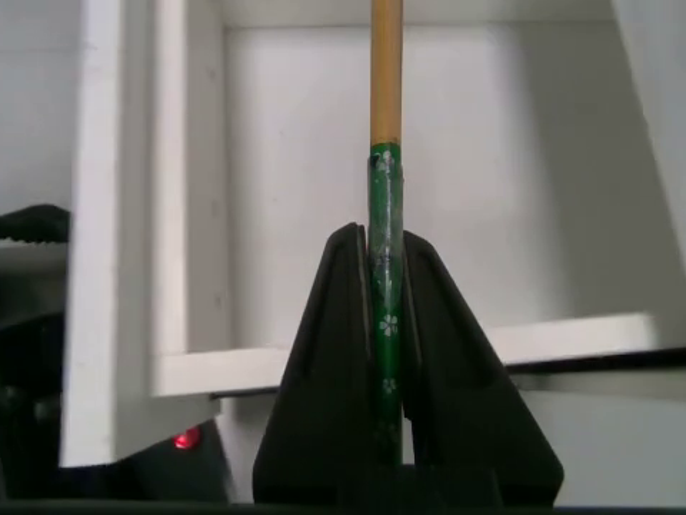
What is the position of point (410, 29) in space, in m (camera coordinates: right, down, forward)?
(0.062, -0.207, 0.420)

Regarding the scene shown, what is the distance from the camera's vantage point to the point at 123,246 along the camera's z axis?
0.196 m

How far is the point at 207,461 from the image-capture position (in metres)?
0.463

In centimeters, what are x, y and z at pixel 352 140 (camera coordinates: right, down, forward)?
(0.8, -9.8, 39.1)

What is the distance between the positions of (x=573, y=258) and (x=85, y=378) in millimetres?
349

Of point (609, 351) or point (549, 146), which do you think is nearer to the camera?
point (609, 351)

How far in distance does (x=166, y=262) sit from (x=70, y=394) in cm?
7.3

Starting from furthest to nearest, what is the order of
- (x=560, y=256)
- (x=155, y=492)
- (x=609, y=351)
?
(x=155, y=492), (x=560, y=256), (x=609, y=351)

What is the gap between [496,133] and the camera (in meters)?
0.399

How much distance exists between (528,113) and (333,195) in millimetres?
187

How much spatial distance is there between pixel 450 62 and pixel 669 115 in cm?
26.5

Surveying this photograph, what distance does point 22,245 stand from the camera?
516 mm

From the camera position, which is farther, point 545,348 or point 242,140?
point 242,140

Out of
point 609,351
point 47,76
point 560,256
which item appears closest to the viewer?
point 609,351

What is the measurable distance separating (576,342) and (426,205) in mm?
186

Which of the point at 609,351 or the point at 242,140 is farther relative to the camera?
the point at 242,140

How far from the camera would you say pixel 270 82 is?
40.2 centimetres

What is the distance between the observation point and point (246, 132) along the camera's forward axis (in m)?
0.392

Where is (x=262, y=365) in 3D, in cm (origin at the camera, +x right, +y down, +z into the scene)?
(-3.7, 4.9, 21.1)

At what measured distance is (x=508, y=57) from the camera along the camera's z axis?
418 millimetres

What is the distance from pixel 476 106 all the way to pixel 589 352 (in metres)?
0.257

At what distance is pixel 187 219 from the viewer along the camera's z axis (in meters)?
0.240

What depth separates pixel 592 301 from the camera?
14.35 inches
